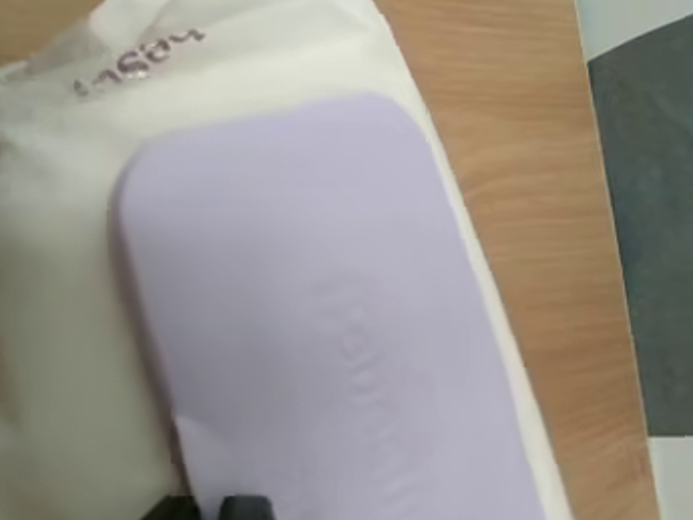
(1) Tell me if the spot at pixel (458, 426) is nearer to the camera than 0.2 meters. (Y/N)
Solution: Y
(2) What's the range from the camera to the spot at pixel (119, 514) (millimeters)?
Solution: roughly 119 millimeters
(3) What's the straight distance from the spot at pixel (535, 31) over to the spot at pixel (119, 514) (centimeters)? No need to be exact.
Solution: roughly 25 centimeters
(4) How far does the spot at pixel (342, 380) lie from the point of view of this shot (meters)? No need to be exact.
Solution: roughly 0.13 meters
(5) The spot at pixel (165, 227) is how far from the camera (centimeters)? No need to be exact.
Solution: roughly 12 centimeters
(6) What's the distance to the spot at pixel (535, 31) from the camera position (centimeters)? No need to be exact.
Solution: roughly 31 centimeters
